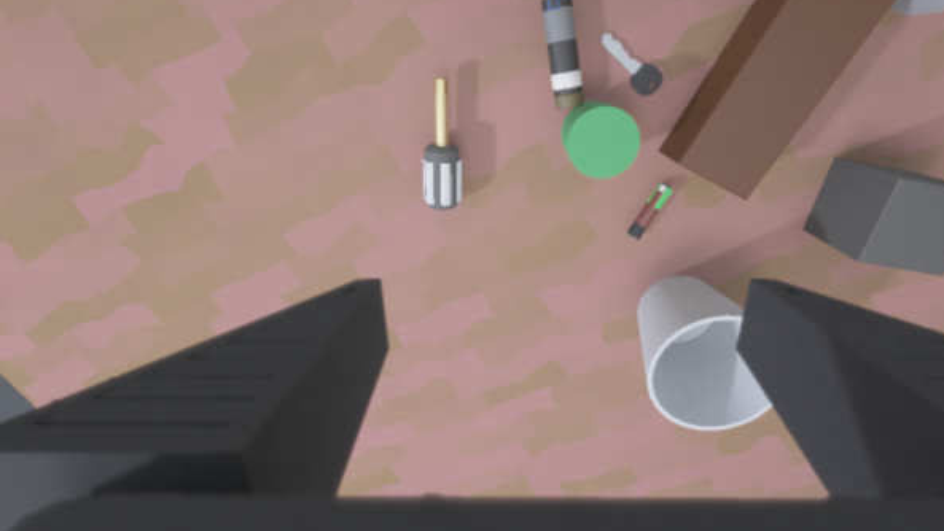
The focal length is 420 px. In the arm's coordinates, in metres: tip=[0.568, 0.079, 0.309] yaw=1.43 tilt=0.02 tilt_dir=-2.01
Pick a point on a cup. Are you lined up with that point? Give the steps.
Cup: at (698, 358)
Where the gripper would land: (533, 136)
Offset right in the picture ≈ 0.130 m
Offset up in the picture ≈ -0.169 m
Picture right, in the arm's axes = (cos(yaw), sin(yaw)) = (cos(1.43), sin(1.43)) = (0.140, 0.990)
Picture up, in the arm's axes = (-sin(yaw), cos(yaw)) = (-0.990, 0.140)
Move = offset right · picture right + offset up · picture up = 0.130 · (0.140, 0.990) + (-0.169) · (-0.990, 0.140) = (0.186, 0.105) m
Target = tip + move = (0.568, 0.079) + (0.186, 0.105) = (0.754, 0.184) m
Distance to move = √(0.186² + 0.105²) = 0.214 m
Lined up (within 0.02 m)? 0.214 ≥ 0.02, so no
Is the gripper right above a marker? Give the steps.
Marker: at (561, 37)
Where the gripper would land: (533, 136)
Offset right in the picture ≈ 0.015 m
Offset up in the picture ≈ 0.064 m
Picture right, in the arm's axes = (cos(yaw), sin(yaw)) = (cos(1.43), sin(1.43)) = (0.140, 0.990)
Picture up, in the arm's axes = (-sin(yaw), cos(yaw)) = (-0.990, 0.140)
Move = offset right · picture right + offset up · picture up = 0.015 · (0.140, 0.990) + 0.064 · (-0.990, 0.140) = (-0.061, 0.024) m
Target = tip + move = (0.568, 0.079) + (-0.061, 0.024) = (0.507, 0.103) m
Distance to move = √((-0.061)² + 0.024²) = 0.066 m
Lined up (within 0.02 m)? 0.066 ≥ 0.02, so no
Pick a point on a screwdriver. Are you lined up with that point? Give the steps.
Screwdriver: at (441, 158)
Where the gripper would land: (533, 136)
Offset right in the picture ≈ -0.061 m
Offset up in the picture ≈ -0.010 m
Picture right, in the arm's axes = (cos(yaw), sin(yaw)) = (cos(1.43), sin(1.43)) = (0.140, 0.990)
Picture up, in the arm's axes = (-sin(yaw), cos(yaw)) = (-0.990, 0.140)
Move = offset right · picture right + offset up · picture up = -0.061 · (0.140, 0.990) + (-0.010) · (-0.990, 0.140) = (0.001, -0.062) m
Target = tip + move = (0.568, 0.079) + (0.001, -0.062) = (0.569, 0.017) m
Distance to move = √(0.001² + (-0.062)²) = 0.062 m
Lined up (within 0.02 m)? 0.062 ≥ 0.02, so no
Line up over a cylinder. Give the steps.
Cylinder: at (600, 139)
Where the gripper would land: (533, 136)
Offset right in the picture ≈ 0.040 m
Offset up in the picture ≈ 0.006 m
Picture right, in the arm's axes = (cos(yaw), sin(yaw)) = (cos(1.43), sin(1.43)) = (0.140, 0.990)
Picture up, in the arm's axes = (-sin(yaw), cos(yaw)) = (-0.990, 0.140)
Move = offset right · picture right + offset up · picture up = 0.040 · (0.140, 0.990) + 0.006 · (-0.990, 0.140) = (0.000, 0.040) m
Target = tip + move = (0.568, 0.079) + (0.000, 0.040) = (0.568, 0.119) m
Distance to move = √(0.000² + 0.040²) = 0.040 m
Lined up already (within 0.02 m)? 0.040 ≥ 0.02, so no
